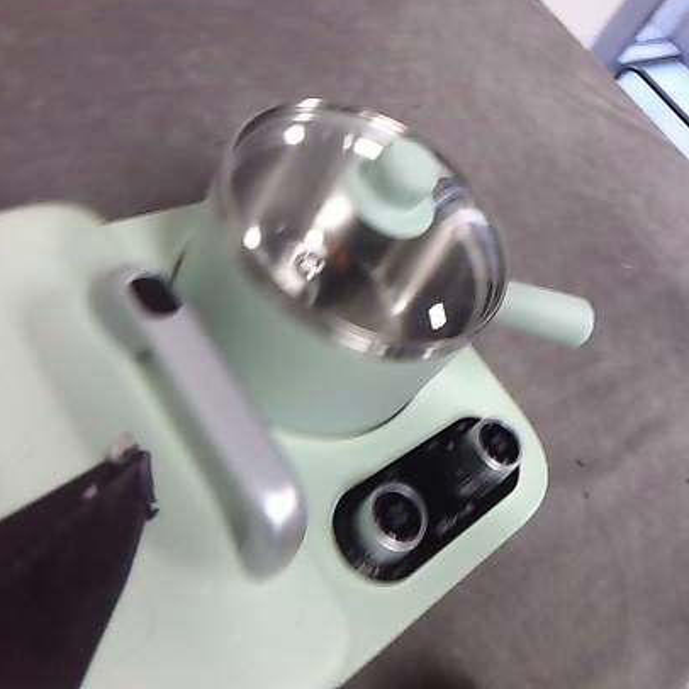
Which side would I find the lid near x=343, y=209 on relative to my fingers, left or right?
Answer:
Left
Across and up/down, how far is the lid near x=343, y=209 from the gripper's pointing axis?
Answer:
Left 0.043 metres / down 0.026 metres
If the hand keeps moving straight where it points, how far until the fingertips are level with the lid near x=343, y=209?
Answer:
0.256 metres
